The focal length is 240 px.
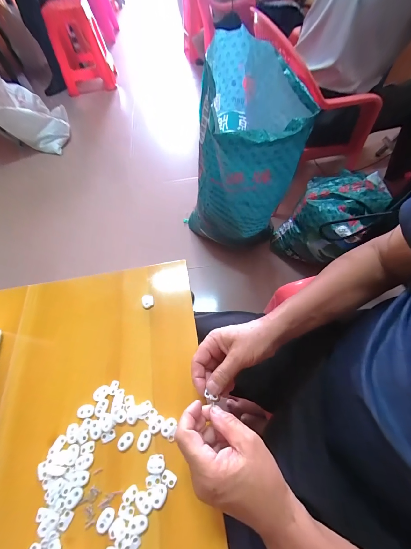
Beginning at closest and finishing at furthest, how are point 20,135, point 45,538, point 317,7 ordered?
point 45,538 → point 317,7 → point 20,135

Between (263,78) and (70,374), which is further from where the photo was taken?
(263,78)

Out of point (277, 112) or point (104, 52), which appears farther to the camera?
point (104, 52)

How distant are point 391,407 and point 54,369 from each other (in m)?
0.506

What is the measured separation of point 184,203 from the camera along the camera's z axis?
1683 millimetres

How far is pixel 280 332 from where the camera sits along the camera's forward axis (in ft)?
1.065

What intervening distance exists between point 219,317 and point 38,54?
8.715ft

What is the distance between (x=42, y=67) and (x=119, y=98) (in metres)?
0.737

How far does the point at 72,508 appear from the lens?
285 mm

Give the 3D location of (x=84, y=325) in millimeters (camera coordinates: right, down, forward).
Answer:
(-235, 98, 462)

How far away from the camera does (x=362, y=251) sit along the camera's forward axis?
36.3 cm

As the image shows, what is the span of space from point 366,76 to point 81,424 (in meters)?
1.181

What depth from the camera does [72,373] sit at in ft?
1.435

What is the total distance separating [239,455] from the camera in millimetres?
241

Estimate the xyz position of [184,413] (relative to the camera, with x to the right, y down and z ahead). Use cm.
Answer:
(-2.4, 15.8, 27.0)

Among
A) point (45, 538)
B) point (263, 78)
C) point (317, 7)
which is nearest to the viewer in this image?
point (45, 538)

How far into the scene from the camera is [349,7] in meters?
0.639

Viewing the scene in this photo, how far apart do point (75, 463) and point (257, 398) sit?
311mm

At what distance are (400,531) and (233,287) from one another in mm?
801

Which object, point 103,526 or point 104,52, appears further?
point 104,52

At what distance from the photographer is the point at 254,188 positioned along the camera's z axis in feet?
2.203

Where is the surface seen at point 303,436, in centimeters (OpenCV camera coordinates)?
(15.6, 25.7, 37.7)

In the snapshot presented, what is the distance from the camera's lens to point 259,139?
542 mm
